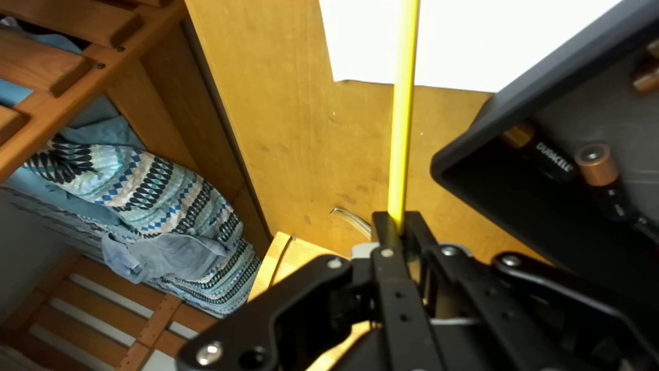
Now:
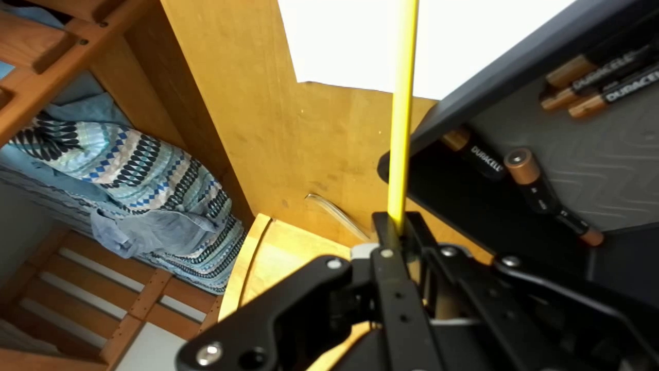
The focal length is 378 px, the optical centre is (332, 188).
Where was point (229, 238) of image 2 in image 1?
[240, 263]
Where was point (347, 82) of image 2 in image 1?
[388, 76]
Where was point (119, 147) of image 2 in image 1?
[132, 170]
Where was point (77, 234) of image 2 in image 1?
[88, 259]
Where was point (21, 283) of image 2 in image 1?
[30, 309]
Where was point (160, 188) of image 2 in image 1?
[172, 211]
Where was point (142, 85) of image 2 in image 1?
[157, 108]
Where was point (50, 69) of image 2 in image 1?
[66, 93]
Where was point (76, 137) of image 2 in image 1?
[90, 160]
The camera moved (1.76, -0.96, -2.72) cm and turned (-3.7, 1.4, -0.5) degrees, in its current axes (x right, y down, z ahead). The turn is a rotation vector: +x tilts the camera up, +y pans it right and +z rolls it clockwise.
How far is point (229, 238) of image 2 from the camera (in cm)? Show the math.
Same point in image 1: (240, 263)
Lens distortion: small
Corrected for the turn = (240, 263) rotated by (3.7, -1.4, 0.5) degrees = (231, 237)
Disparity in x = 231 − 229 = 2 px, too small to triangulate
Depth by eye ≈ 214.3 cm
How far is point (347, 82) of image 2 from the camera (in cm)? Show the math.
Same point in image 1: (388, 76)
Lens distortion: small
Corrected for the turn = (388, 76) rotated by (3.7, -1.4, 0.5) degrees = (381, 50)
Disparity in x = 381 − 347 = 34 px
Pixels from centre = 381 − 332 = 49 px
Depth = (focal length × move right − pixels from centre × move ahead) / disparity = (378 × 1.76 − 49 × (-2.72)) / 34 = (665.28 − (-133.28)) / 34 = 798.56 / 34 = 23.5 cm
